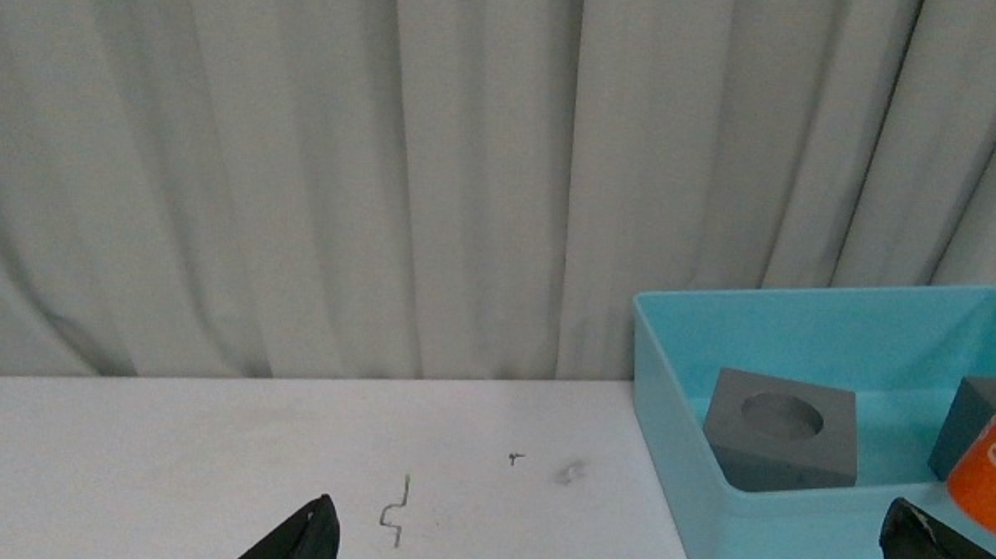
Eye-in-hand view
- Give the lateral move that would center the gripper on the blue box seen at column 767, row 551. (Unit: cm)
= right 11.6
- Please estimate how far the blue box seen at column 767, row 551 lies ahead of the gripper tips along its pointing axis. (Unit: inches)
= 7.1
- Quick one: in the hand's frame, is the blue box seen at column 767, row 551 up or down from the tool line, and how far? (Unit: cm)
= down 19.5
